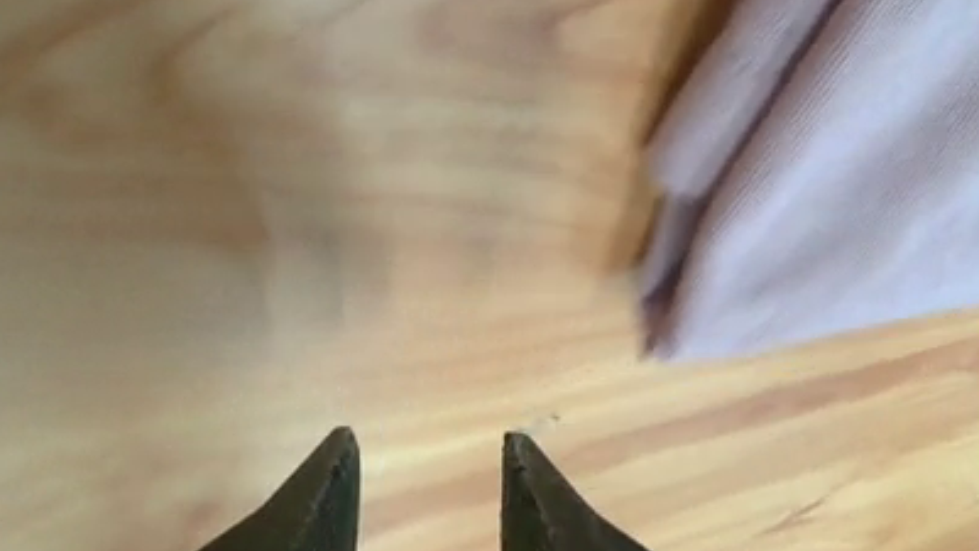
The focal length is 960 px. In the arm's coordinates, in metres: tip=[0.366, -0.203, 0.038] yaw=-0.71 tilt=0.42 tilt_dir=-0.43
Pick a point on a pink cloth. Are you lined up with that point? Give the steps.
Pink cloth: at (938, 111)
Where the gripper would land: (365, 339)
Gap right in the picture ≈ 0.102 m
Gap up in the picture ≈ 0.031 m
Picture right, in the arm's axes = (cos(yaw), sin(yaw)) = (cos(-0.71), sin(-0.71)) = (0.758, -0.652)
Picture up, in the arm's axes = (-sin(yaw), cos(yaw)) = (0.652, 0.758)
Move = gap right × picture right + gap up × picture up = 0.102 × (0.758, -0.652) + 0.031 × (0.652, 0.758) = (0.098, -0.043) m
Goal = tip + move = (0.366, -0.203) + (0.098, -0.043) = (0.464, -0.246) m
Length of the move = √(0.098² + (-0.043)²) = 0.107 m
Lined up (within 0.02 m)? 0.107 ≥ 0.02, so no
